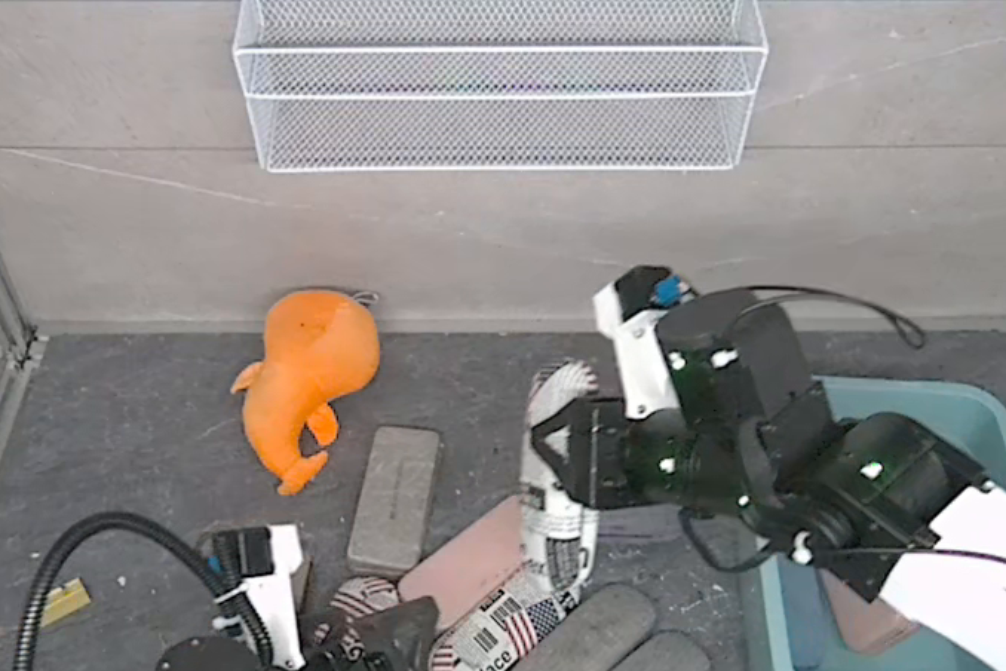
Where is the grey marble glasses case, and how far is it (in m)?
(407, 459), 1.082 m
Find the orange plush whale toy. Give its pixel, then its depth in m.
(319, 348), 1.114 m
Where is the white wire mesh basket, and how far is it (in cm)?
(337, 82), 90.1 cm
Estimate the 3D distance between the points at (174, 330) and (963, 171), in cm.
86.9
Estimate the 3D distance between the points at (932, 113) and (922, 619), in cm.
71.2
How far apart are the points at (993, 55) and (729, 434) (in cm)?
66.8
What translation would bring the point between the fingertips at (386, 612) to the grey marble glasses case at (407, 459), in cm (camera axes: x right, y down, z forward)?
-0.8, -9.7, 31.7
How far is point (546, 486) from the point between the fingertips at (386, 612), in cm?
14.9
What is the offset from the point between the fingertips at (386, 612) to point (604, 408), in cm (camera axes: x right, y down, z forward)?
14.1, -14.2, -11.9
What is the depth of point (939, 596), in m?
0.495
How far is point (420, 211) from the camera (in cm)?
115.2
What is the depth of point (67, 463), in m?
1.116
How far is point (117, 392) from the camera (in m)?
1.175
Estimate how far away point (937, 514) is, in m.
0.506
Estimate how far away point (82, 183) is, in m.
1.119
